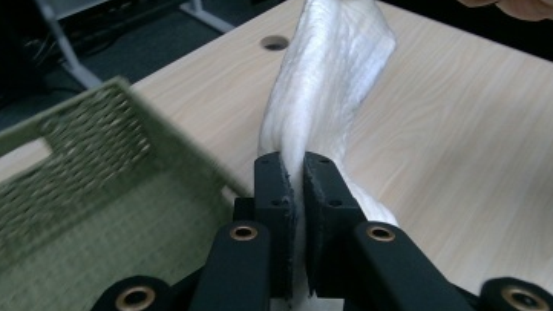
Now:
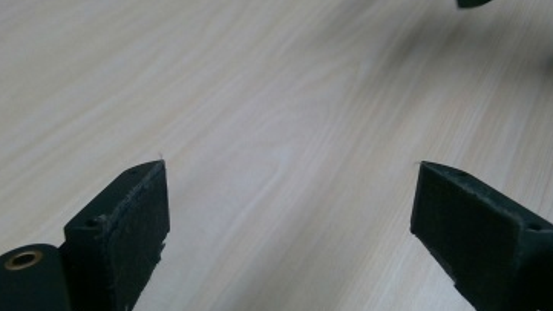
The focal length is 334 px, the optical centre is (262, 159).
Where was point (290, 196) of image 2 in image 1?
[411, 176]
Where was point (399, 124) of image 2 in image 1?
[469, 144]
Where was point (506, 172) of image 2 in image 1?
[534, 173]
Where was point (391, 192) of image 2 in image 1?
[466, 178]
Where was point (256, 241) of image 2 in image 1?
[396, 195]
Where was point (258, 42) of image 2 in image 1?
[380, 93]
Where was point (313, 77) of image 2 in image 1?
[416, 115]
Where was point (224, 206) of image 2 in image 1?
[377, 178]
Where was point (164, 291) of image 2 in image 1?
hidden
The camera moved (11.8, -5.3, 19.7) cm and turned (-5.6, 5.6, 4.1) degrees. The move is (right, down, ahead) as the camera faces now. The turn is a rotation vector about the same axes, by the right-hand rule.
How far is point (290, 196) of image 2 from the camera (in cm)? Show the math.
In image 1: (411, 176)
Lens distortion: small
Corrected for the turn = (411, 176) rotated by (5.6, -5.6, -4.1) degrees = (373, 134)
Disparity in x = 373 - 290 = 83 px
Pixels from centre = 373 - 262 = 111 px
Depth = (focal length * move right - pixels from centre * move ahead) / disparity = (334 * 11.8 - 111 * 19.7) / 83 = (3941.2 - 2186.7) / 83 = 1754.5 / 83 = 21.1 cm
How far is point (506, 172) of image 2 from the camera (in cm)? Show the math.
In image 1: (534, 173)
Lens distortion: small
Corrected for the turn = (534, 173) rotated by (5.6, -5.6, -4.1) degrees = (484, 123)
Disparity in y = 123 - 172 = -49 px
Pixels from centre = 123 - 159 = -36 px
Depth = (focal length * move down - pixels from centre * move ahead) / disparity = (334 * (-5.3) - (-36) * 19.7) / (-49) = (-1770.2 - (-709.2)) / (-49) = -1061 / (-49) = 21.7 cm
